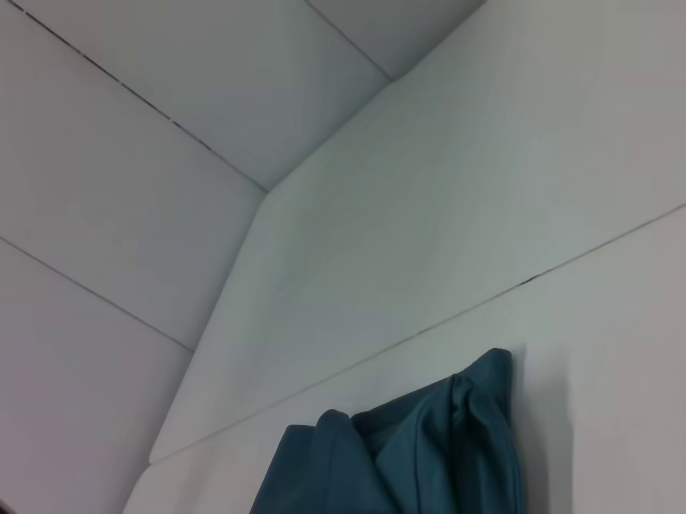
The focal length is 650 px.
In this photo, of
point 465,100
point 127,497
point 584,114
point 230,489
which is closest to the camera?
point 584,114

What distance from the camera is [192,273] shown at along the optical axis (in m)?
1.146

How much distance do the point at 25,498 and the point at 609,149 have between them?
0.831 meters

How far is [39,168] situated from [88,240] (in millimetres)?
131

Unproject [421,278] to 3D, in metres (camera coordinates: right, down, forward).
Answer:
(0.068, 0.018, 0.608)

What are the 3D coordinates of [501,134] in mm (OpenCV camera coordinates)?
(151, -125, 649)

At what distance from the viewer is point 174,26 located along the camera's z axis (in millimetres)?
1047

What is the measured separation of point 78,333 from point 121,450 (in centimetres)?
18.5

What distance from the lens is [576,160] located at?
1.702 ft

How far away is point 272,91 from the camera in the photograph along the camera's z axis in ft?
3.650

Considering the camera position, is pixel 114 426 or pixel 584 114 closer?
pixel 584 114

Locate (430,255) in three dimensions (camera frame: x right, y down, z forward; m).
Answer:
(0.078, -0.005, 0.621)

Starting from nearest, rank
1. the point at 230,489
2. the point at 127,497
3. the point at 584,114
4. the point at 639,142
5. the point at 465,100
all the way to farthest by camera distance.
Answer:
the point at 639,142 → the point at 584,114 → the point at 230,489 → the point at 465,100 → the point at 127,497

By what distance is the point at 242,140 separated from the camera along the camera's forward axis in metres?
1.212

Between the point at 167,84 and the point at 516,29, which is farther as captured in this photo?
the point at 167,84

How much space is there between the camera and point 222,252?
1.203 meters

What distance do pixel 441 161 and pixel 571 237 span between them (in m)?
0.283

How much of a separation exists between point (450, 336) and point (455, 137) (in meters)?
0.300

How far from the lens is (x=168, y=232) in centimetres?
113.7

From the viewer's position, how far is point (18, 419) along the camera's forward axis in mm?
892

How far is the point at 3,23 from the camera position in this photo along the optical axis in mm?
1048

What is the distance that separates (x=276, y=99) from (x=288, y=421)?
646 millimetres

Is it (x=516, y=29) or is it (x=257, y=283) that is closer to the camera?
(x=516, y=29)
